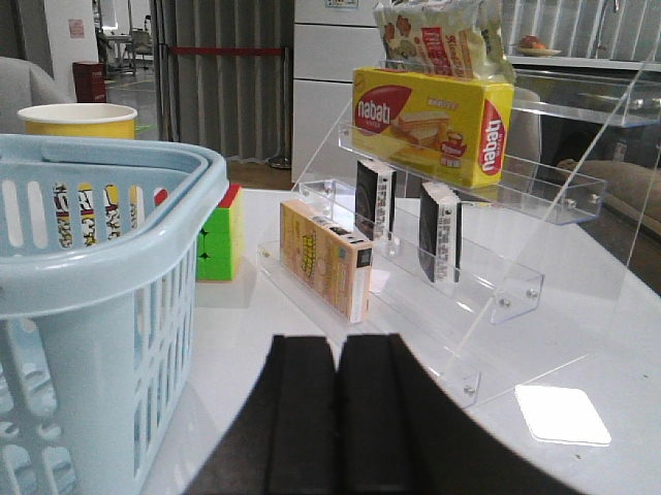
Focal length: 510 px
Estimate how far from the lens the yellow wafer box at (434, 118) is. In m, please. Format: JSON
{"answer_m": 0.478}
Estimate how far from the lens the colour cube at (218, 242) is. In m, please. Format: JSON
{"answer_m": 0.559}
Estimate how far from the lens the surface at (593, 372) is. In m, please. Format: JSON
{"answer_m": 0.454}
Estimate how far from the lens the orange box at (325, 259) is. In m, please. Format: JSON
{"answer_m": 0.514}
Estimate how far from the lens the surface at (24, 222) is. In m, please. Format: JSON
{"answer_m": 0.395}
